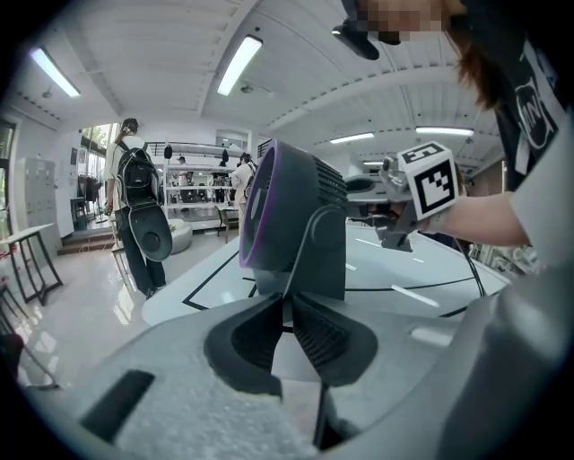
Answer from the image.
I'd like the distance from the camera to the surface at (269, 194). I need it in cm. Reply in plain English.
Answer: The image puts the surface at (269, 194) at a depth of 9.1 centimetres.
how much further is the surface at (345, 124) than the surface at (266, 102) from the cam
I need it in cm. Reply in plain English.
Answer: With the surface at (266, 102) set to zero depth, the surface at (345, 124) sits at 58.1 centimetres.
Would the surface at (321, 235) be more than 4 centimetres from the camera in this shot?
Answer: Yes.
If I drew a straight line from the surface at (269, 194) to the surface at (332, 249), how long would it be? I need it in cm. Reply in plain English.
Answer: The surface at (269, 194) and the surface at (332, 249) are 6.6 centimetres apart.
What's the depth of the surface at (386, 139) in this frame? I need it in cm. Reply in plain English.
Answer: From the viewpoint of this photo, the surface at (386, 139) is 309.0 centimetres away.
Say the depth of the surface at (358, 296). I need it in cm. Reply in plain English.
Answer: The image puts the surface at (358, 296) at a depth of 16.3 centimetres.
